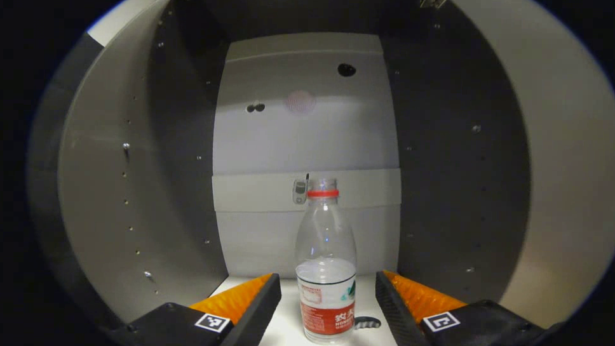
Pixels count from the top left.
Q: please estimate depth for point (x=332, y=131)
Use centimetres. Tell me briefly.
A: The camera is 35.6cm from point (x=332, y=131).
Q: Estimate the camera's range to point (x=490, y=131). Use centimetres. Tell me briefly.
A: 11.7cm.
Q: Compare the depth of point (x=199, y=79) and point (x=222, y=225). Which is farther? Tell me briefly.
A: My answer is point (x=222, y=225).
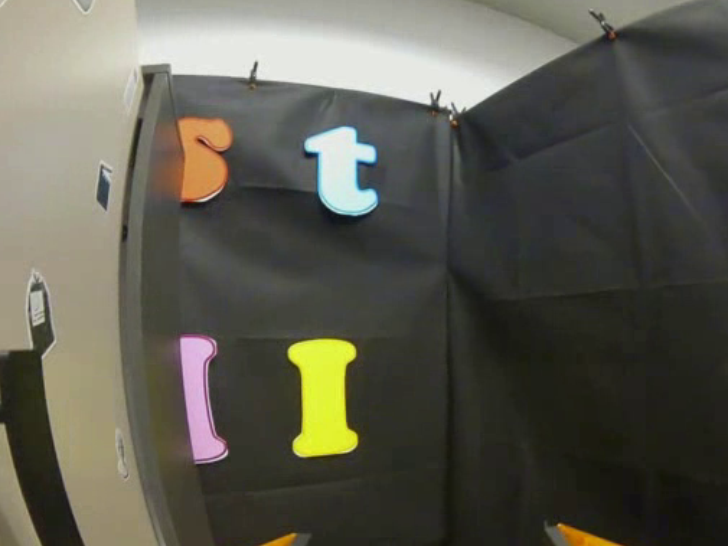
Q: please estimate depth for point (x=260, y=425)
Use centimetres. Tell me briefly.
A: The camera is 91.4cm from point (x=260, y=425).
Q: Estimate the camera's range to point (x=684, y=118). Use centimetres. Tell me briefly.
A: 57.9cm.
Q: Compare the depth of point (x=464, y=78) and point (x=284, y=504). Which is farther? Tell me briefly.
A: My answer is point (x=464, y=78).
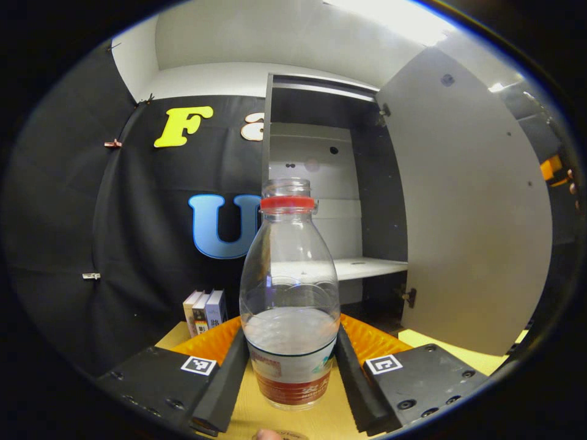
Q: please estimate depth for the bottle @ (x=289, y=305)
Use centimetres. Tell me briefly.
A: The camera is 9.0cm from the bottle @ (x=289, y=305).
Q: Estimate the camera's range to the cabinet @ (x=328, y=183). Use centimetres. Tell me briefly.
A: 71.9cm.
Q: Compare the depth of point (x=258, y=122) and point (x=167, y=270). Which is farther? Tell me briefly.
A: My answer is point (x=258, y=122).
